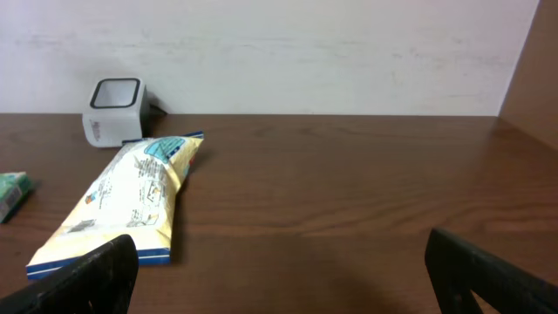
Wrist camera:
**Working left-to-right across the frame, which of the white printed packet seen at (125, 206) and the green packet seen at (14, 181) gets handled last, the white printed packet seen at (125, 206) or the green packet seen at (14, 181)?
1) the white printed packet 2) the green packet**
1

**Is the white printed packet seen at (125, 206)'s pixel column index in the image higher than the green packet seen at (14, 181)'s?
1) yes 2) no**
1

